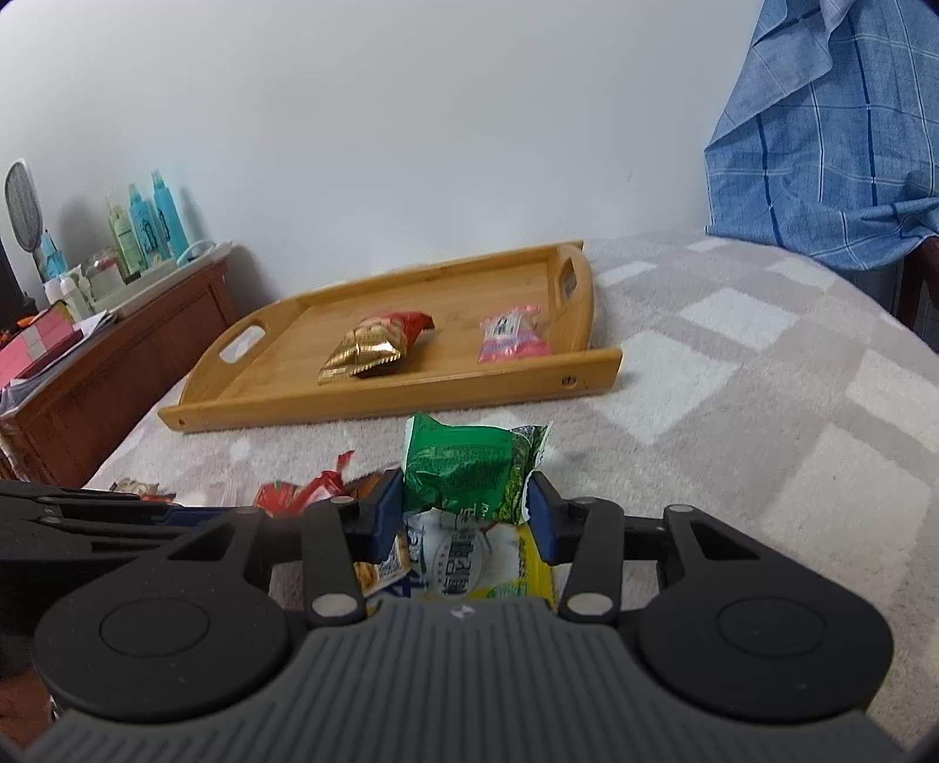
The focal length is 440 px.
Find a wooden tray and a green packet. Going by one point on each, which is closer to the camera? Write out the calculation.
Wooden tray: pixel (500, 284), depth ≈ 42.0 cm
Green packet: pixel (458, 470), depth ≈ 14.2 cm
Depths: 14.2 < 42.0
Closer: green packet
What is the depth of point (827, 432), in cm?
17.4
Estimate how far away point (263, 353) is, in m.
0.422
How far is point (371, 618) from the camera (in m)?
0.054
